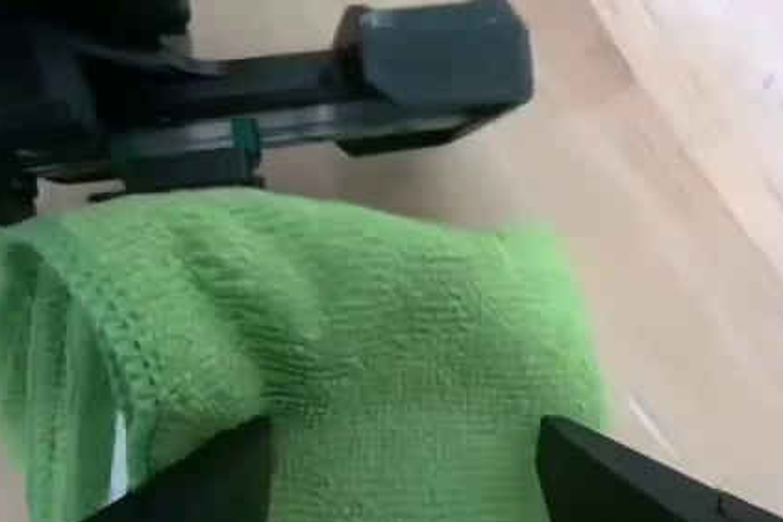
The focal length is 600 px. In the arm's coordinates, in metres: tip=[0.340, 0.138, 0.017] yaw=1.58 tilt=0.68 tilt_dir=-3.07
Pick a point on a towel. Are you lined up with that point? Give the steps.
Towel: at (363, 334)
Where the gripper would land if lowered vertically: (419, 443)
Offset right in the image: about -0.010 m
Offset up in the image: about 0.018 m
Image right, in the arm's axes = (cos(yaw), sin(yaw)) = (cos(1.58), sin(1.58)) = (-0.009, 1.000)
Image up, in the arm's axes = (-sin(yaw), cos(yaw)) = (-1.000, -0.009)
Move = offset right * image right + offset up * image up = -0.010 * (-0.009, 1.000) + 0.018 * (-1.000, -0.009) = (-0.018, -0.010) m
New position = tip + move = (0.340, 0.138) + (-0.018, -0.010) = (0.322, 0.128) m
Length of the move = sqrt((-0.018)^2 + (-0.010)^2) = 0.021 m
Lined up (within 0.02 m)? 0.021 >= 0.02, so no
